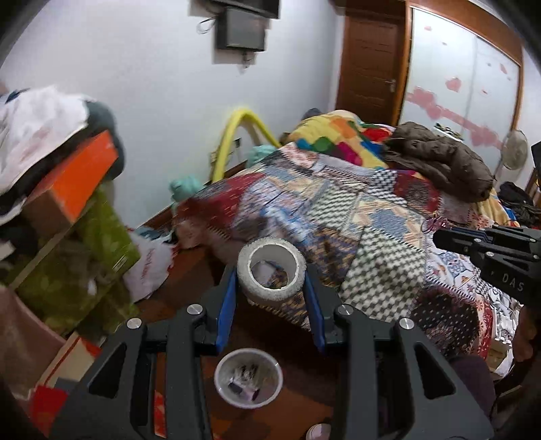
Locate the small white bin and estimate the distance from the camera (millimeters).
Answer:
(249, 378), 554 millimeters

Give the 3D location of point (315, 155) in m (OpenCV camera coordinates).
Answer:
(0.197, -0.278, 0.884)

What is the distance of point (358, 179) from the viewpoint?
771mm

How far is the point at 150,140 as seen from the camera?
872 millimetres

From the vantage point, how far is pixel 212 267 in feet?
2.479

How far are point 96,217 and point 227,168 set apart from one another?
114.1 centimetres

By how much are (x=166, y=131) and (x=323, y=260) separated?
98.6cm

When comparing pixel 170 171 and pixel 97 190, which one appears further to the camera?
pixel 170 171

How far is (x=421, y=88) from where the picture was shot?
1428 millimetres

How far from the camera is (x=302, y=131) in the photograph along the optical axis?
3.058 feet

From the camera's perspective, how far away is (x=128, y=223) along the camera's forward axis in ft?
3.082

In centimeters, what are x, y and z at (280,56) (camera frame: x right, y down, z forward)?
(8.3, -136.9, 136.2)

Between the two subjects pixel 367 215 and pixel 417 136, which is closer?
pixel 367 215

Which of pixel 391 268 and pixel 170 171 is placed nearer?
pixel 391 268

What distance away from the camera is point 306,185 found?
618 mm

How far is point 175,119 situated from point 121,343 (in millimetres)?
1152

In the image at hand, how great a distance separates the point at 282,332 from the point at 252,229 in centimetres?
49.6

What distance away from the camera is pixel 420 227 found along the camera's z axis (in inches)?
20.05

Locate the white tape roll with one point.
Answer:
[271,270]
